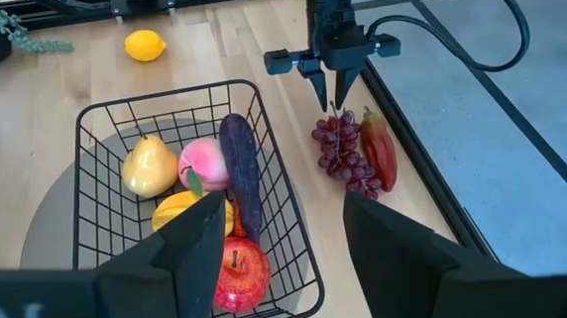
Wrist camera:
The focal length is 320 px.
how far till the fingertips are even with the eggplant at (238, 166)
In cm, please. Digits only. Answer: 27.0
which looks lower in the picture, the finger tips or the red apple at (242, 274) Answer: The red apple at (242, 274).
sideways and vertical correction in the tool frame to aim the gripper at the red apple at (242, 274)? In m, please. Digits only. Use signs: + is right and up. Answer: (-0.017, -0.182)
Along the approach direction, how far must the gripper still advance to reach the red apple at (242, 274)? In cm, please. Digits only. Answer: 17.9
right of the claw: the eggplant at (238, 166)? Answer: Nope.
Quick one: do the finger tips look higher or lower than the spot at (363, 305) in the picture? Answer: Higher.
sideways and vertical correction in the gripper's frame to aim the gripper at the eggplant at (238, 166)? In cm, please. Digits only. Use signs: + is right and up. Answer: (-2.3, -9.5)
